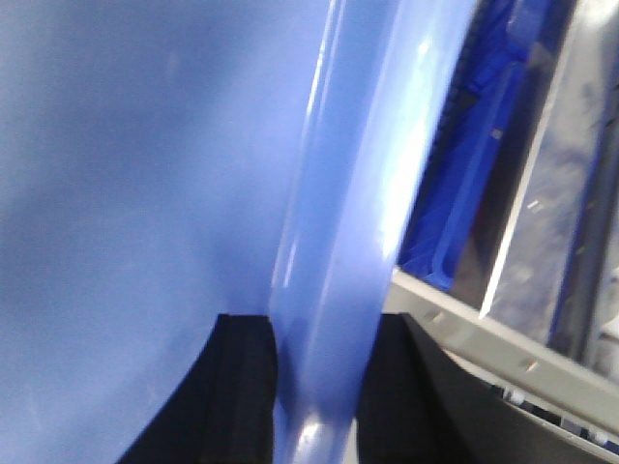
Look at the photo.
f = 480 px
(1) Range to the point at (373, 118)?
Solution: 10.0 cm
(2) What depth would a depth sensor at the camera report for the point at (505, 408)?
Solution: 7.3 cm
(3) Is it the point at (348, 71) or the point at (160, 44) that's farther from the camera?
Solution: the point at (160, 44)
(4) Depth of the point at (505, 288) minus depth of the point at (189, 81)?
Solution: 10.0 cm
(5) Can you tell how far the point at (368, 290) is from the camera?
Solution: 9.9 cm
